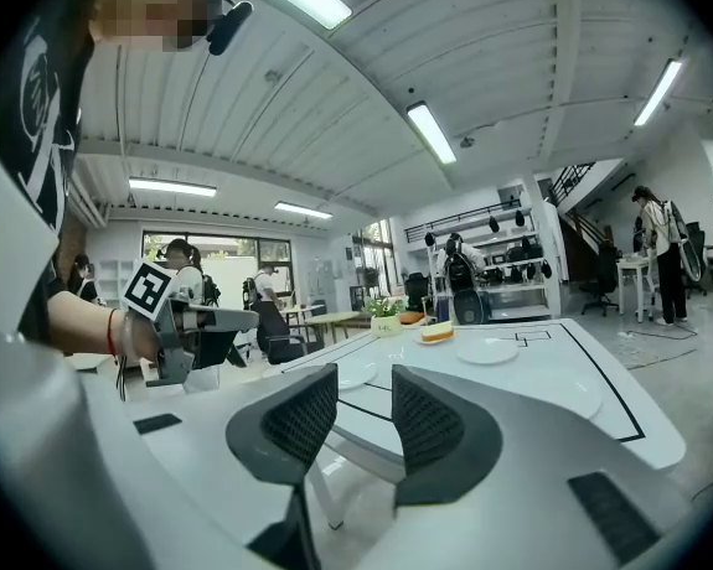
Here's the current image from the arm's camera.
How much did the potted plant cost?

The photo can't show what the potted plant cost, so I can't tell.

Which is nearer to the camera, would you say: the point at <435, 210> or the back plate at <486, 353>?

I'd say the back plate at <486, 353>.

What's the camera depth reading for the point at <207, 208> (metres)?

About 3.00 m.

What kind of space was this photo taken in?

It was taken indoors, in a bright workshop-like room with several people in the background.

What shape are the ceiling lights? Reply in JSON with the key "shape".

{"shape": "rectangular"}

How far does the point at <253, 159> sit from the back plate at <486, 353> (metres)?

Around 3.03 m.

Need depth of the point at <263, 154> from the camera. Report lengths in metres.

I'd estimate 2.01 m.

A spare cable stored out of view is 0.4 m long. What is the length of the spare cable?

The spare cable is 0.4 m long.

